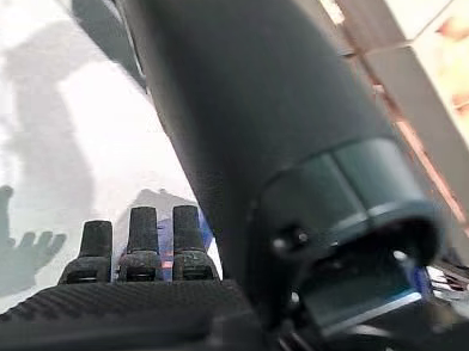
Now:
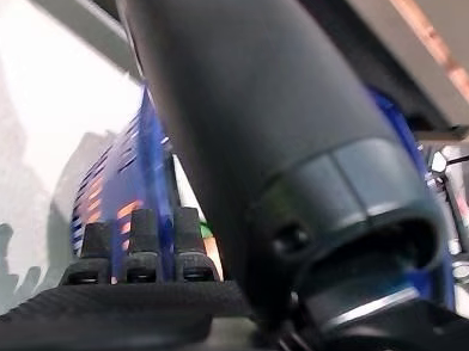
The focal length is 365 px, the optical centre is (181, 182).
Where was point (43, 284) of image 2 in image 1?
hidden
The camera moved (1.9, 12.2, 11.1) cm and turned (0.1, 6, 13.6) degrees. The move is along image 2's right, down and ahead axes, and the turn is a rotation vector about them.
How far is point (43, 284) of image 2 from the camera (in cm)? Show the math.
Match in image 1: hidden, so can't triangulate
Estimated depth ≈ 50.8 cm
